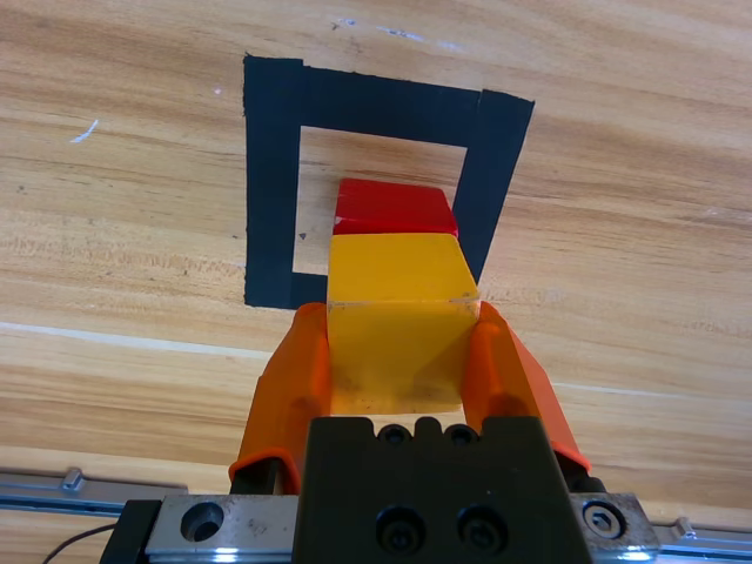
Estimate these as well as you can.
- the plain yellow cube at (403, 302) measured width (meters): 0.039
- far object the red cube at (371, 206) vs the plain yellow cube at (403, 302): red cube
